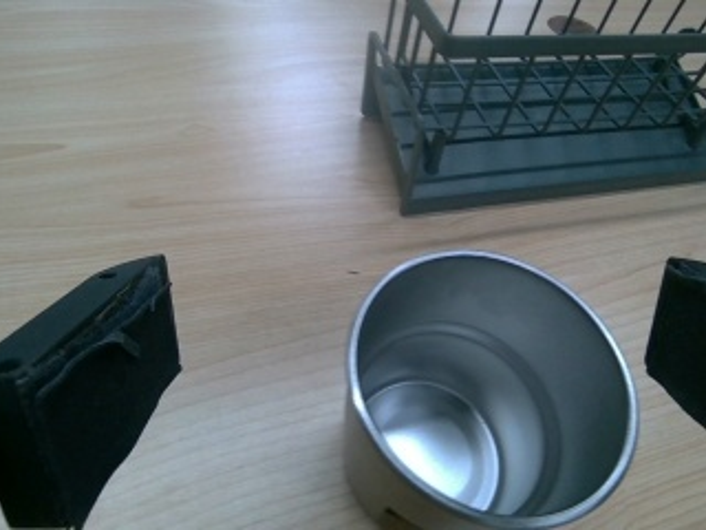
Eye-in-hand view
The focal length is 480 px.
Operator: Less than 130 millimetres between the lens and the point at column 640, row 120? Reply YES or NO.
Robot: NO
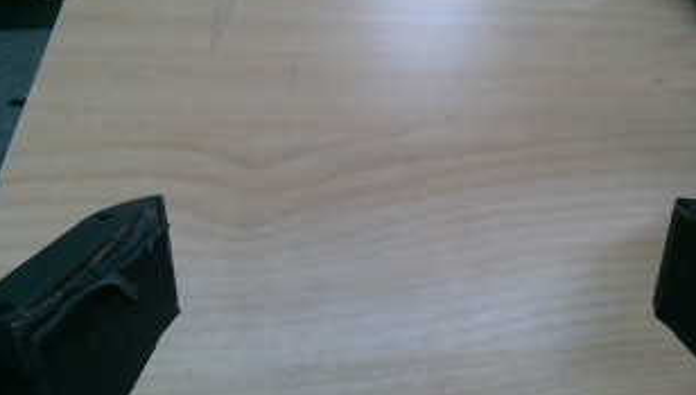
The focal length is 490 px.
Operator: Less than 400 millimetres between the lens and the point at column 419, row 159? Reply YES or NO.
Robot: YES
